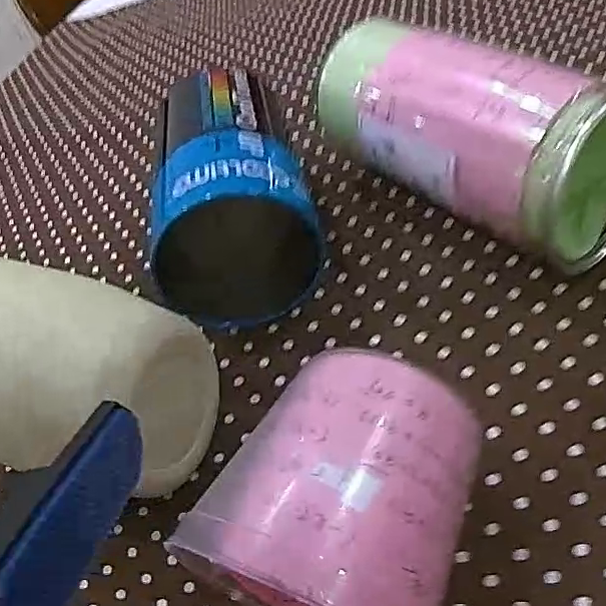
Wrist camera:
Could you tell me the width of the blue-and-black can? 5.9 cm
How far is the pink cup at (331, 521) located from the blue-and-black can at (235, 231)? 12.3 cm
